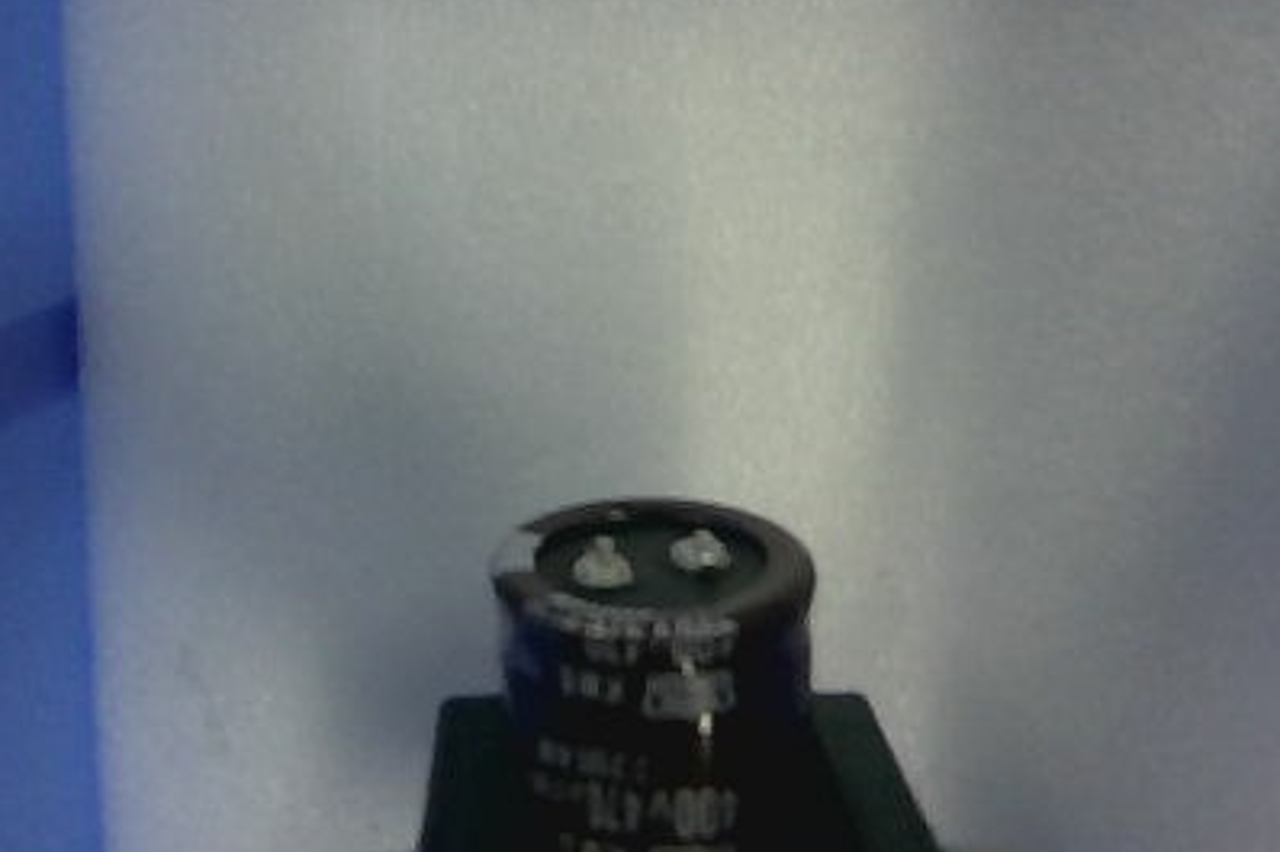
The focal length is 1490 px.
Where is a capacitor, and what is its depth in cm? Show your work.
Position in the image: (657, 654)
Edges: (519, 753), (795, 753)
Size in pixels = 795 - 519 = 276 px
Real size: about 2.6 cm
Distance from the camera = focal length * real size / size in pixels = 1490 * 2.6 / 276 = 14.0 cm
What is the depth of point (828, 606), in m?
0.194
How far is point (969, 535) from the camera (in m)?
0.192
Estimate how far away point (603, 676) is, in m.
0.133
